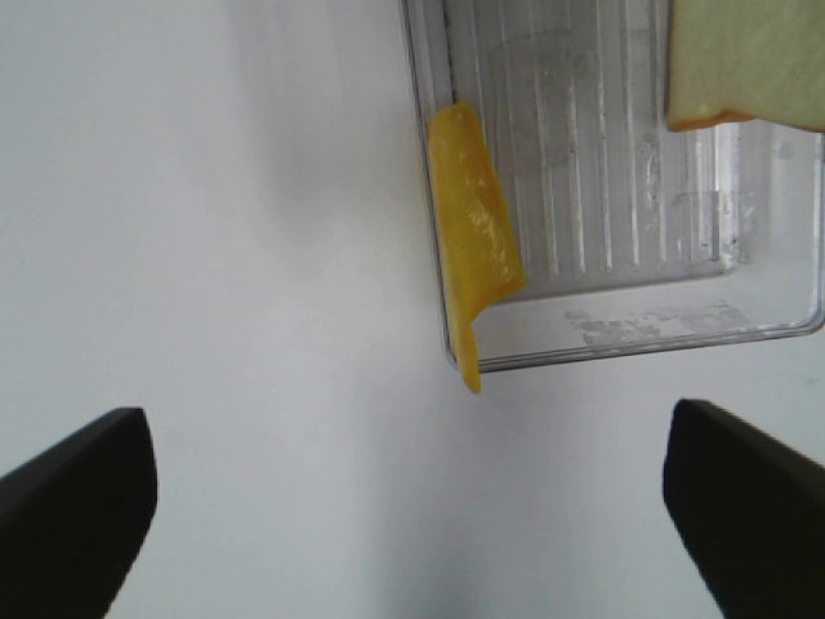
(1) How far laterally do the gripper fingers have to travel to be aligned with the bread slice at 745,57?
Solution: Right by 10.6 centimeters
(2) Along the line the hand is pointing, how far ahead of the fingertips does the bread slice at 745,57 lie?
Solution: 10.9 centimeters
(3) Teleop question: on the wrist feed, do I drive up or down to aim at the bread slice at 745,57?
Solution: Up
